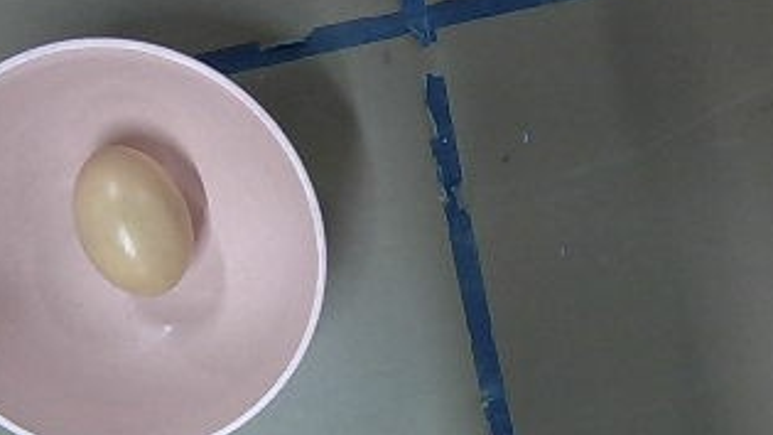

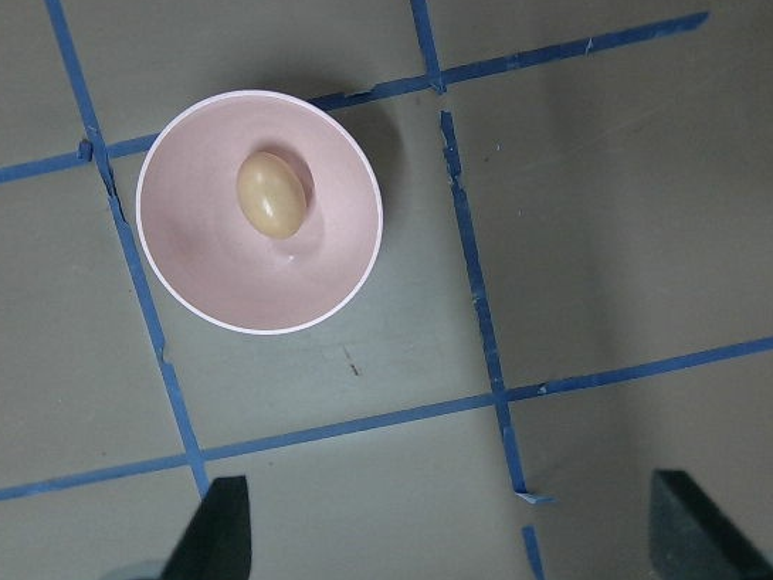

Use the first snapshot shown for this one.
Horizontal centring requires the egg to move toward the right.
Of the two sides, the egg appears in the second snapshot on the left.
